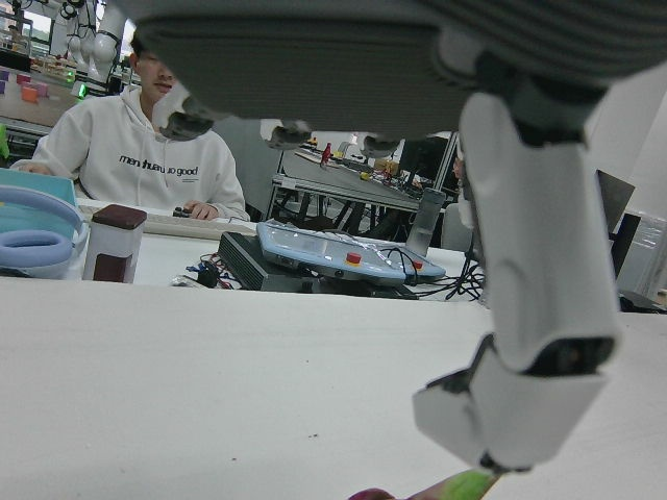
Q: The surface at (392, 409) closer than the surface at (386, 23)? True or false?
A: false
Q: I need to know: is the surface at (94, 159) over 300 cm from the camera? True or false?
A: false
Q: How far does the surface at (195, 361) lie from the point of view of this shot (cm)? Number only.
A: 49.7
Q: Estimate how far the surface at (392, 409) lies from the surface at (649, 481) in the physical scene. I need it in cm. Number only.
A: 29.8
